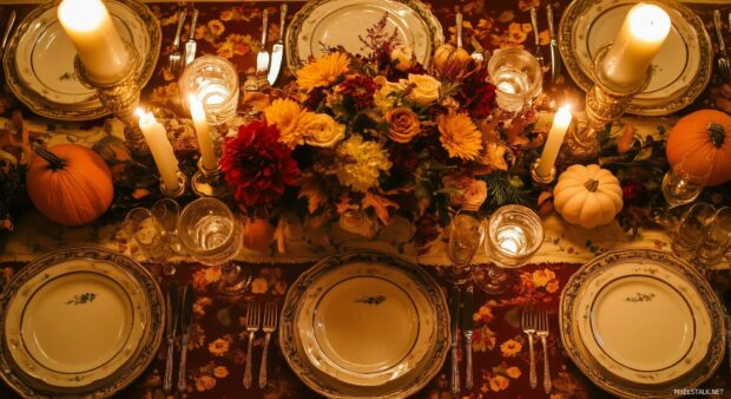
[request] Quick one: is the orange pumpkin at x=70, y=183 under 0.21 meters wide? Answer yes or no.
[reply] Yes.
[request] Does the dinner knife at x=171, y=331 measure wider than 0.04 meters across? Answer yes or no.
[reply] No.
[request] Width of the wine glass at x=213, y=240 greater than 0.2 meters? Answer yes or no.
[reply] No.
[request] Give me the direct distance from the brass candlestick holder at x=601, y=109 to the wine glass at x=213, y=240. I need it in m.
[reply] 0.67 meters.
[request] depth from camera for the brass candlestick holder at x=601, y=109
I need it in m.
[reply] 1.67 meters.
